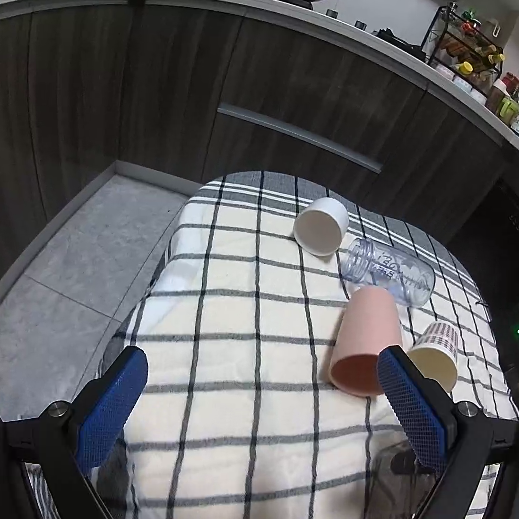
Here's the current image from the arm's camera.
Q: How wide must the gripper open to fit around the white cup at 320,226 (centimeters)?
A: 6.4 cm
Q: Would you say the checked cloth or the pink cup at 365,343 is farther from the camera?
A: the checked cloth
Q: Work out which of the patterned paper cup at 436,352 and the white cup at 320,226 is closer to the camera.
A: the patterned paper cup
